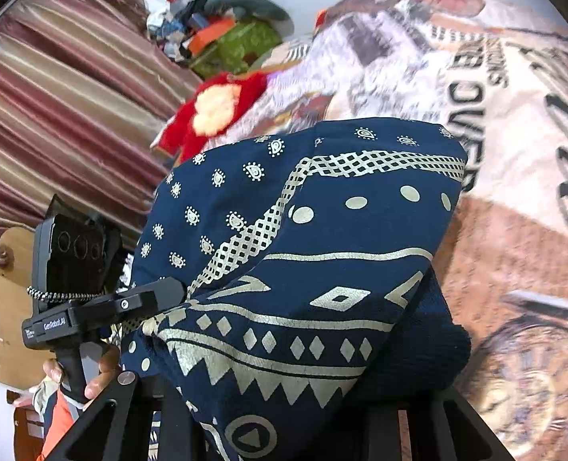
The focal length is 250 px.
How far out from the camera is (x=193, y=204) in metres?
0.159

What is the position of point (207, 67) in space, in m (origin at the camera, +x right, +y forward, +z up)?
(-0.470, 1.243, 1.041)

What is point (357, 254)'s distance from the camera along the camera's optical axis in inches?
3.45

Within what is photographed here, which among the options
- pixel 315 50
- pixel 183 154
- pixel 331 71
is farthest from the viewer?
pixel 183 154

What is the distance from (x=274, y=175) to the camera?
0.481ft

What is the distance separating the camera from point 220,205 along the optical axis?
153 mm

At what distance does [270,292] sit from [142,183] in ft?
5.313

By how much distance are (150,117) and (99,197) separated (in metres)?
0.622

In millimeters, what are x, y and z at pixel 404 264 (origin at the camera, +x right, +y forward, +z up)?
(44, 81, -12)

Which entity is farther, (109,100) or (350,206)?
(109,100)

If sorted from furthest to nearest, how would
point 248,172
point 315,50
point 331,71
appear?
point 315,50 > point 331,71 > point 248,172

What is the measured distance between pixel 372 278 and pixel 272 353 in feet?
0.137

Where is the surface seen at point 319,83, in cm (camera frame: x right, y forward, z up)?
(5.9, 34.6, 24.2)

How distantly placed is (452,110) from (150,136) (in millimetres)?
1629

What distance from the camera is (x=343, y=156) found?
0.402ft

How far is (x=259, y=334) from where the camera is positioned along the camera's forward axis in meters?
0.064

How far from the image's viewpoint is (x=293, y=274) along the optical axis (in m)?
0.086

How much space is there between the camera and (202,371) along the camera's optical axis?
2.16 inches

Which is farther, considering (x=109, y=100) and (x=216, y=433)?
(x=109, y=100)

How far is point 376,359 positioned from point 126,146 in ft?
5.437

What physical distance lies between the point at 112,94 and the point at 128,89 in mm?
120

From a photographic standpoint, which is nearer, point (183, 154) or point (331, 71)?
point (331, 71)

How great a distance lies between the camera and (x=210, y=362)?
5.6 cm
